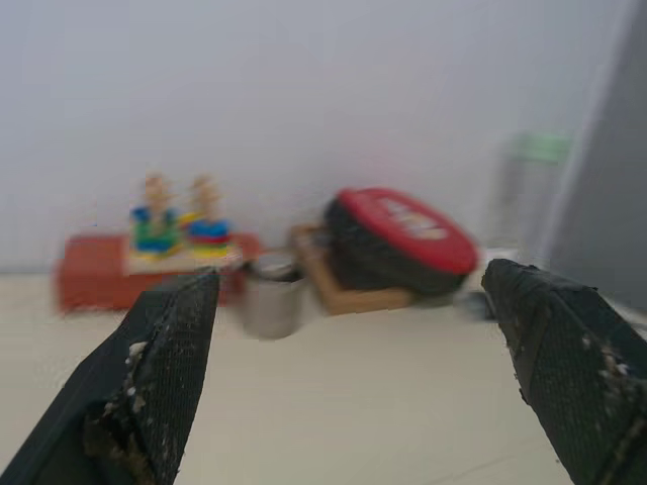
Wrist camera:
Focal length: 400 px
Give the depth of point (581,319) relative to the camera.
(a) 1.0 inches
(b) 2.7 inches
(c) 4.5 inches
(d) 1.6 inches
(b) 2.7 inches
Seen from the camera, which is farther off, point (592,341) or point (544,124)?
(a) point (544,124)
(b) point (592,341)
(a) point (544,124)
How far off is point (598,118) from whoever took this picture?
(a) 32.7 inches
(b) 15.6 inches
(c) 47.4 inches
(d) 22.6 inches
(a) 32.7 inches
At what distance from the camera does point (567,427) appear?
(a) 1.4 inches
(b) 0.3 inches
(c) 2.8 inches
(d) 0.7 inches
(c) 2.8 inches
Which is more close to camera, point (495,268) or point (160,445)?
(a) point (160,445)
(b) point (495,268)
(a) point (160,445)
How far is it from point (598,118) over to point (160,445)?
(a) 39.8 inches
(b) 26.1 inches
(a) 39.8 inches
